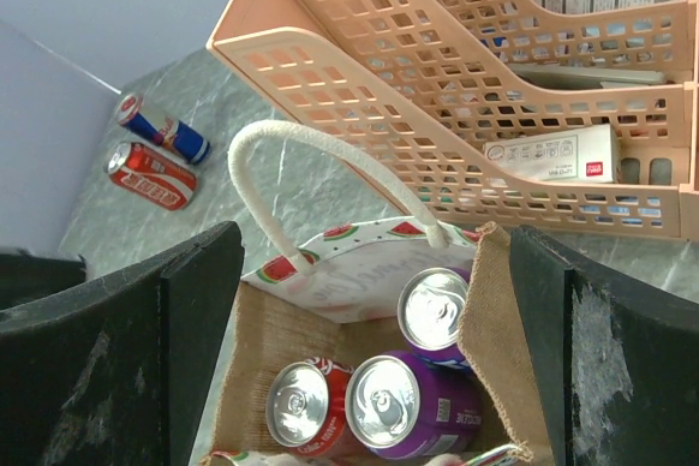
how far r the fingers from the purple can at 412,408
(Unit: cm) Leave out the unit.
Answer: 19
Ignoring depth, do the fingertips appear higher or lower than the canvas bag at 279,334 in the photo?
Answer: higher
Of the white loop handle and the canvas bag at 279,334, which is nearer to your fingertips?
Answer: white loop handle
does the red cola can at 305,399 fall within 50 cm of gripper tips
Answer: yes
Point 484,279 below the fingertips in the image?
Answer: yes
